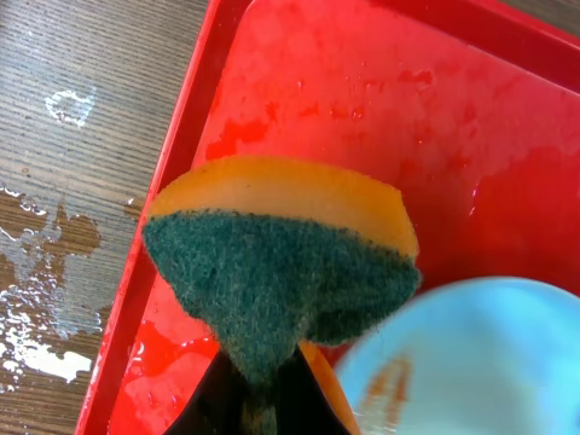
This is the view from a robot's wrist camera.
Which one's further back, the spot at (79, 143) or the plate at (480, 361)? The plate at (480, 361).
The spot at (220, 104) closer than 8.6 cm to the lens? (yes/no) No.
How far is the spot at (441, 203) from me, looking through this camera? Approximately 20.8 cm.
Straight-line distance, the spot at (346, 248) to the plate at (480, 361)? Approximately 18.8 cm.
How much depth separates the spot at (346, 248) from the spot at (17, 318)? Approximately 10.5 cm.
